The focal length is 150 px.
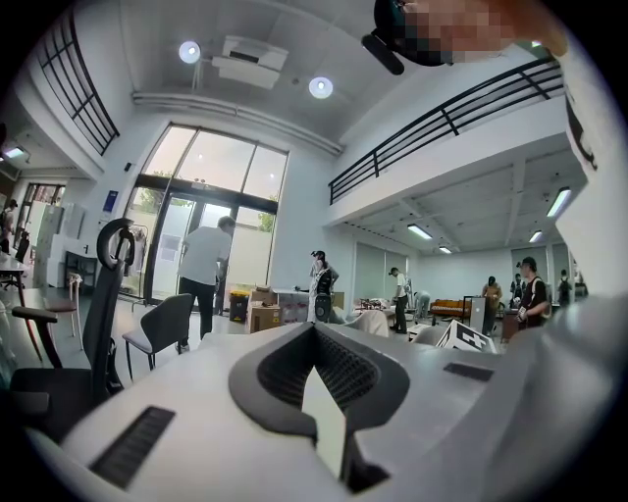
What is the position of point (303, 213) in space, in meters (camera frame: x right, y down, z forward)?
(-0.228, -0.960, 3.684)

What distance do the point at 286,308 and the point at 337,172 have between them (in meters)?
3.937

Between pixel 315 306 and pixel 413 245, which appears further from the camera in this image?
pixel 413 245

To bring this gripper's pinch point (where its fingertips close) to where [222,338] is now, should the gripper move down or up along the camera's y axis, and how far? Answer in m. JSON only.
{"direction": "down", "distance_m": 0.312}

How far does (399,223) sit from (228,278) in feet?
14.879

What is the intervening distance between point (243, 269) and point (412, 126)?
4544 millimetres

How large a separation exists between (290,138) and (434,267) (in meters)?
6.920

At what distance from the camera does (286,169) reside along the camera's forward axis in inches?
142.96

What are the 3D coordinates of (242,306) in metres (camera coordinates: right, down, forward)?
(-1.395, 1.110, 2.713)

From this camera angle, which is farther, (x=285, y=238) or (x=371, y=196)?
(x=285, y=238)

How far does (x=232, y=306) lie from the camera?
2610 mm

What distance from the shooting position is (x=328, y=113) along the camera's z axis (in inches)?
128.69

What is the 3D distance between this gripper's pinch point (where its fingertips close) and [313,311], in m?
2.575

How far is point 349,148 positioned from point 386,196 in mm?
2510

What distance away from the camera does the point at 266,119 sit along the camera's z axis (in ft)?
9.975

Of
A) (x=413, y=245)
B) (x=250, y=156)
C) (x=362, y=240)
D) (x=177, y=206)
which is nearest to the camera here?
(x=177, y=206)

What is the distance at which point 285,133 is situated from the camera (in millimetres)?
3483

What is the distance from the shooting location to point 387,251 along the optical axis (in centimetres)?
523.2

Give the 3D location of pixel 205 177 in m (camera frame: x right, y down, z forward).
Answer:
(-2.541, -1.742, 2.871)

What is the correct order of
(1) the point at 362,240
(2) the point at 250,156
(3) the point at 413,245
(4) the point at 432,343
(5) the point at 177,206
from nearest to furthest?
1. (4) the point at 432,343
2. (5) the point at 177,206
3. (2) the point at 250,156
4. (1) the point at 362,240
5. (3) the point at 413,245

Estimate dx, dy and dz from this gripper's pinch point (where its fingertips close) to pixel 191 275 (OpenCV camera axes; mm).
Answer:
(-1380, 220, 1296)

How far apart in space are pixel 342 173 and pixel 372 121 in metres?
1.667

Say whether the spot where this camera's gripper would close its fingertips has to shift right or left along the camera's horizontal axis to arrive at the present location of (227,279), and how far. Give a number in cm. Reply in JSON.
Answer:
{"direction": "left", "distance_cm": 186.5}

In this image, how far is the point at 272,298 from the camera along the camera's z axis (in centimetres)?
269.6

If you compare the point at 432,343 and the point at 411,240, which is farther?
the point at 411,240

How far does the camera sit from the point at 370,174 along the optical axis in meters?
2.938

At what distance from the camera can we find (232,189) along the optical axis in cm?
313.8
